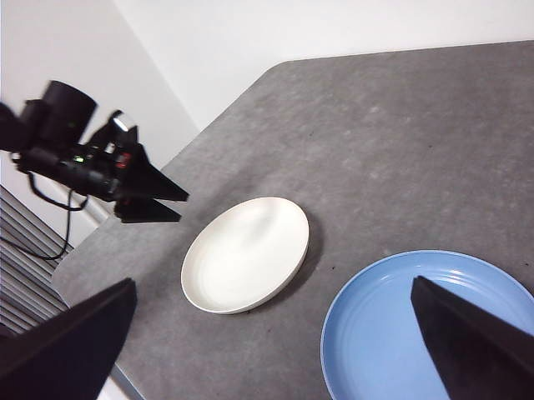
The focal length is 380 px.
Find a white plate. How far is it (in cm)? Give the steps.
Location: (247, 254)
Opposite edges: (193, 303), (299, 207)
Apparent span = √((299 − 193)² + (303 − 207)²) = 143 px
Actual span ≈ 19.8 cm
Depth = focal length × actual span / apparent span = 380 × 19.8 / 143 = 52.6 cm
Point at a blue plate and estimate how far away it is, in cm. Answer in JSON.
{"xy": [375, 357], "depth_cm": 37.0}
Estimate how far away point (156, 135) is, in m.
1.409
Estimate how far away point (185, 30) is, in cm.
114.7
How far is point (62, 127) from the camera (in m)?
0.422
